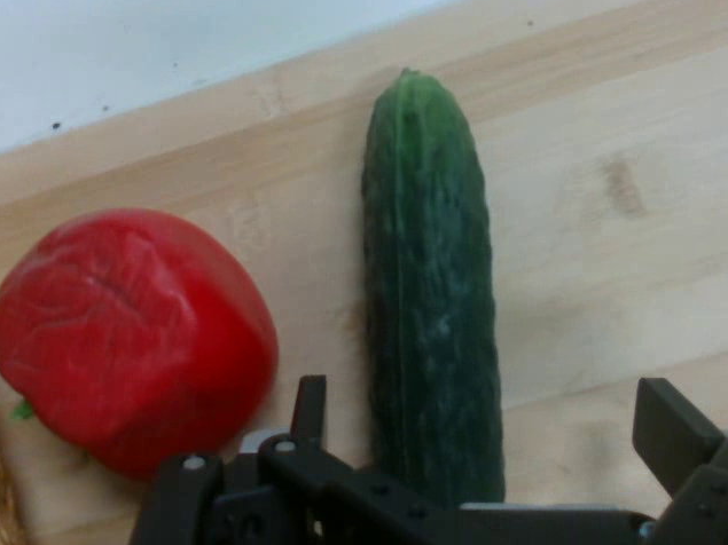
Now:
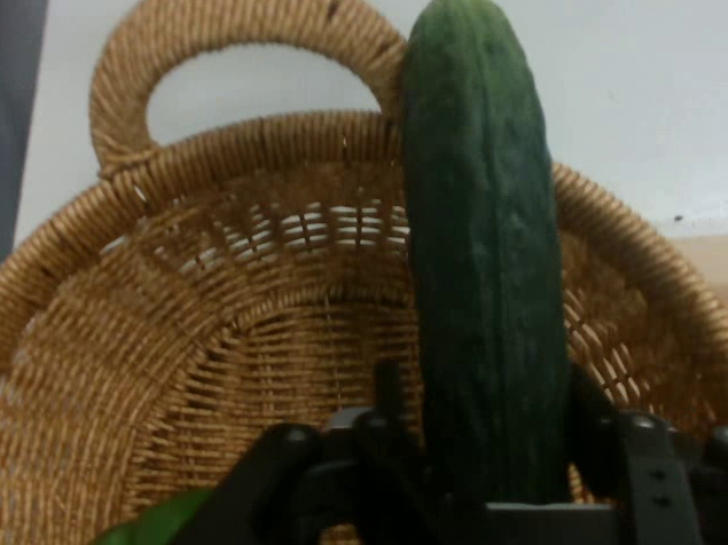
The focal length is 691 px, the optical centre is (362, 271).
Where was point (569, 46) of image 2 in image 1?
out of view
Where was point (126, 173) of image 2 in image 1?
out of view
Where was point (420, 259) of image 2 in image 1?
moved
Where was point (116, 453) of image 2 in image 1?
out of view
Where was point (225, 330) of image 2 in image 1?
out of view
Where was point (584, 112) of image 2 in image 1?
out of view
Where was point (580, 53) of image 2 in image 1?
out of view
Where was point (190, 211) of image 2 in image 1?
out of view
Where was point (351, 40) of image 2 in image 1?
out of view
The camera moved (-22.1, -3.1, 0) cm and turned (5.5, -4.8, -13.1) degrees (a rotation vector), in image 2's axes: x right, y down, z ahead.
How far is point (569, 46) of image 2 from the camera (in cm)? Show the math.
In image 1: out of view, so can't triangulate
Estimated depth ≈ 31.0 cm
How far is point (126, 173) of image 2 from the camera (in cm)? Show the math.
In image 1: out of view, so can't triangulate
Estimated depth ≈ 22.2 cm
